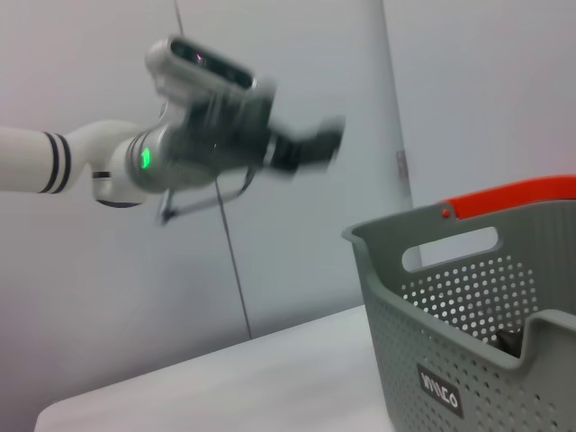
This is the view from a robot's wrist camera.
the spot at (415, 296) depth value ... 567 millimeters
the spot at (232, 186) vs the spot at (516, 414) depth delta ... 498 millimeters
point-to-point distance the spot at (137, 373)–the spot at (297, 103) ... 462 millimeters
